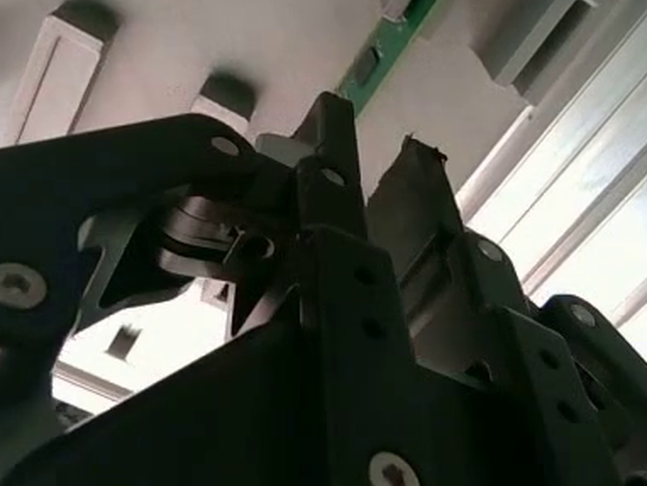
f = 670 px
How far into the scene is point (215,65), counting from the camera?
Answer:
201mm.
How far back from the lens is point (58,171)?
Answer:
91mm.
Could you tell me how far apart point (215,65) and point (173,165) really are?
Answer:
107mm.
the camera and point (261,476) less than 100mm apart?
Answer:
Yes.
